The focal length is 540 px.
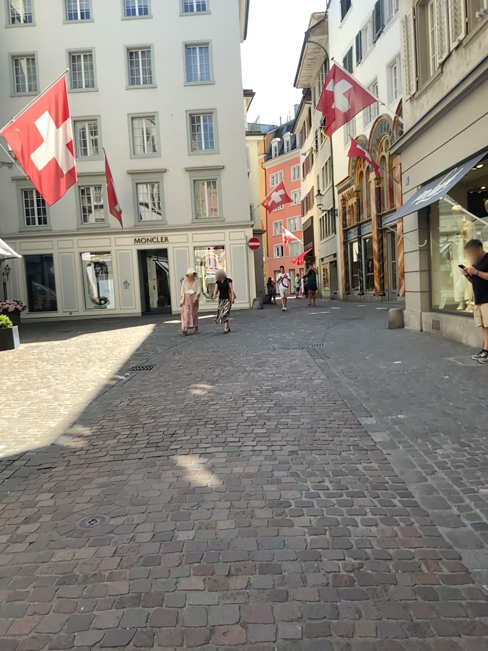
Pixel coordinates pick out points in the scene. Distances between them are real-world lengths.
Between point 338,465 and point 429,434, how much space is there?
1005mm

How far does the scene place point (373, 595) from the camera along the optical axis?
7.27 feet

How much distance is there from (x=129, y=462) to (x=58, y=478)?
491 mm

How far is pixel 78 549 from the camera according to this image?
2.69m

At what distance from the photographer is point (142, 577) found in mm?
2391

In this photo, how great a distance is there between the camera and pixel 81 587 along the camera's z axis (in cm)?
235

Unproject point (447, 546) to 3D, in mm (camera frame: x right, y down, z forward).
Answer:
(967, 1066, 2592)

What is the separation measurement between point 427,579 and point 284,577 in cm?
61

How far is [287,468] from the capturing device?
3.68 m

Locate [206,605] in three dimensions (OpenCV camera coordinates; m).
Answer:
(-0.16, 1.12, 2.16)

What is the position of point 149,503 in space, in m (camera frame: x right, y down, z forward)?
(-0.56, 1.05, 3.18)

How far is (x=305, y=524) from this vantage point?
283 cm

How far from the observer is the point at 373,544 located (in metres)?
2.62

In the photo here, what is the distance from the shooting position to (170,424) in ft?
16.0

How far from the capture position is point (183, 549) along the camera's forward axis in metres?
2.61
